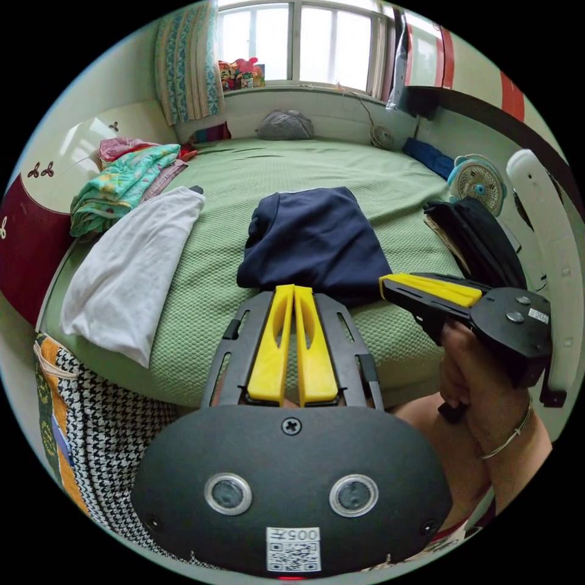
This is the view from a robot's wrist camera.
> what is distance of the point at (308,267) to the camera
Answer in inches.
Around 9.9 inches
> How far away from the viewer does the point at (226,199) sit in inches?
Around 16.0 inches
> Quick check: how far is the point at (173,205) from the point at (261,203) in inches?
Around 8.5 inches
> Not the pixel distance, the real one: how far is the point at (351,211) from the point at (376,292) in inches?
Around 7.3 inches
